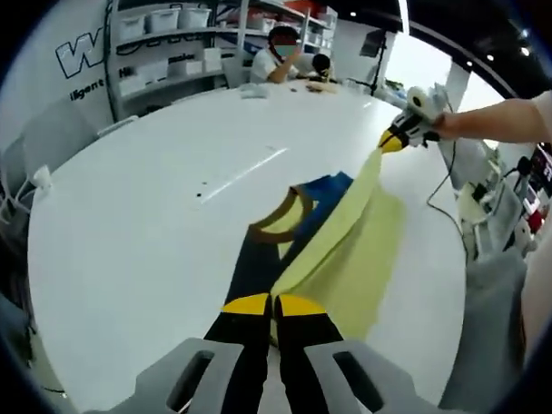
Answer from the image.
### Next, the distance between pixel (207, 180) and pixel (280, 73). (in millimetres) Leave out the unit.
1164

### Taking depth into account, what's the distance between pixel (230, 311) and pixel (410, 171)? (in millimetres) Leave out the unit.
667

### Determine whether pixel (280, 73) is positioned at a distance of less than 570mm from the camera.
no

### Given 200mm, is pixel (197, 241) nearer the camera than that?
no

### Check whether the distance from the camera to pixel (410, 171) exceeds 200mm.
yes

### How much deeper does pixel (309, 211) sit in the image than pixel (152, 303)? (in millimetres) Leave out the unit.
143

